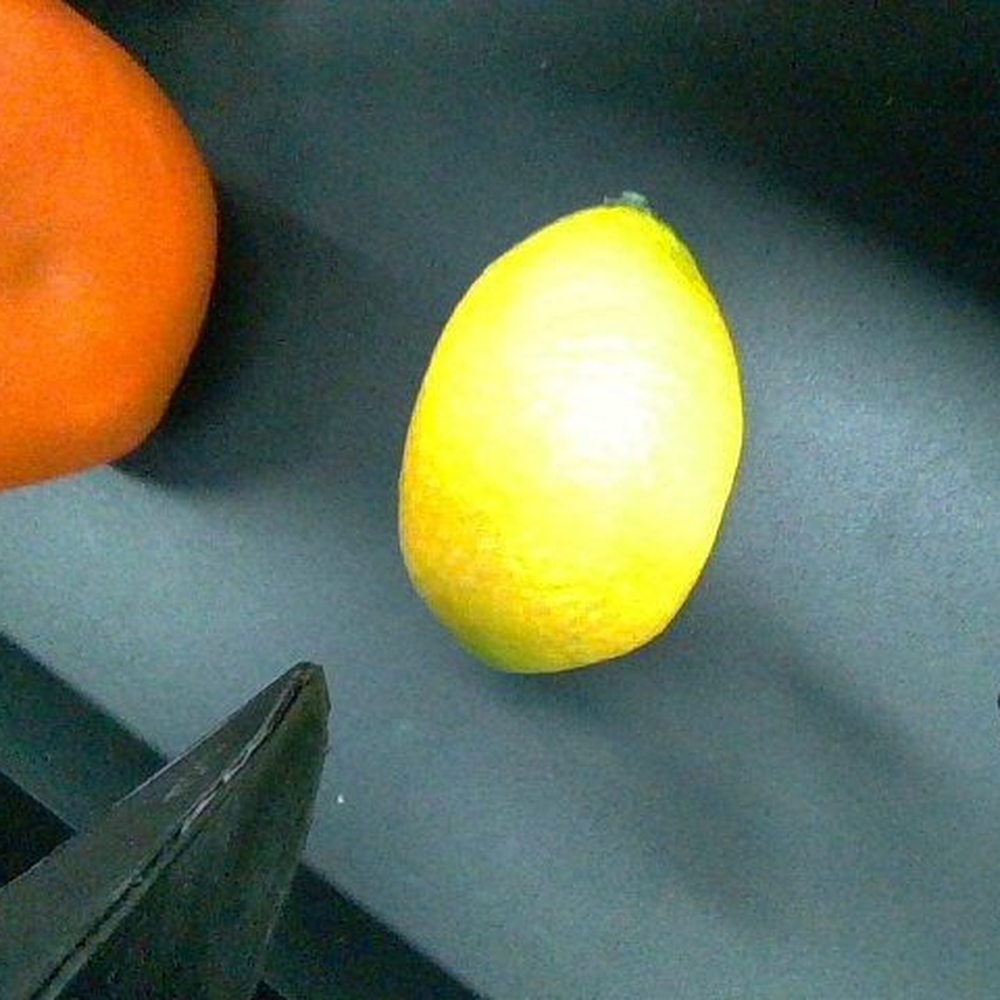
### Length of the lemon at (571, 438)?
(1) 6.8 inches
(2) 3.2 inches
2

